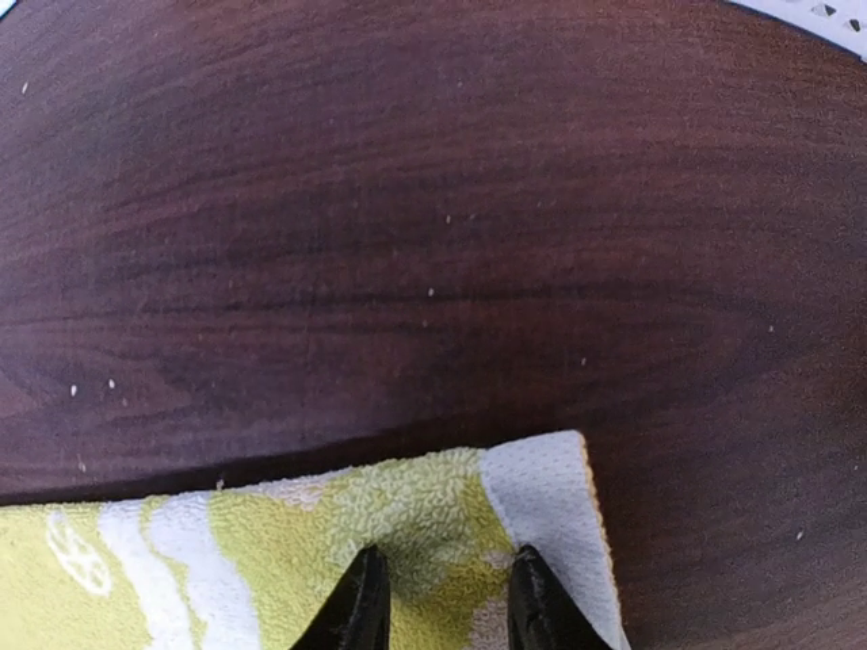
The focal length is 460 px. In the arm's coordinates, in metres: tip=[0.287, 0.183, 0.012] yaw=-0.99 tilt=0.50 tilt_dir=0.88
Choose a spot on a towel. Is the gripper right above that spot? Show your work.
Towel: at (218, 569)
Spot straight below the gripper: (447, 568)
Offset right in the picture ≈ -0.058 m
Offset up in the picture ≈ -0.006 m
Picture right, in the arm's axes = (cos(yaw), sin(yaw)) = (cos(-0.99), sin(-0.99)) = (0.549, -0.836)
Picture up, in the arm's axes = (-sin(yaw), cos(yaw)) = (0.836, 0.549)
Move = offset right × picture right + offset up × picture up = -0.058 × (0.549, -0.836) + (-0.006) × (0.836, 0.549) = (-0.037, 0.045) m
Target = tip + move = (0.287, 0.183) + (-0.037, 0.045) = (0.250, 0.228) m
Length of the move = √((-0.037)² + 0.045²) = 0.058 m
Lined up (within 0.02 m)? 0.058 ≥ 0.02, so no
